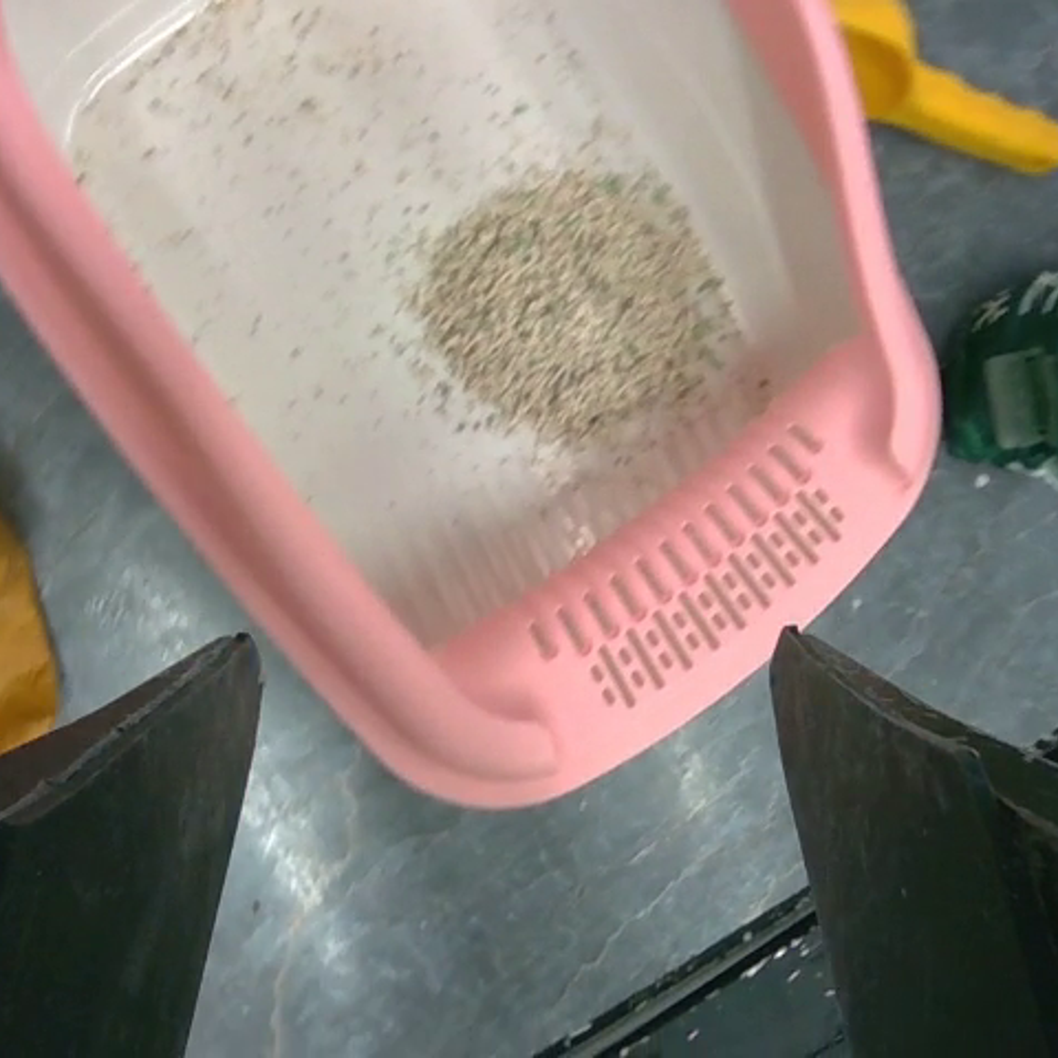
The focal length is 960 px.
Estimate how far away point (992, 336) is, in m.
0.460
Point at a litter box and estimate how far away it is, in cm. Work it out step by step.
Pixel: (199, 159)
Edge pixels: (87, 403), (937, 403)
Apparent span = 937 - 87 = 850 px
Actual span ≈ 31.2 cm
Distance = focal length * actual span / apparent span = 960 * 31.2 / 850 = 35.2 cm
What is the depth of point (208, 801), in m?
0.123
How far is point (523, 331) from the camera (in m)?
0.422
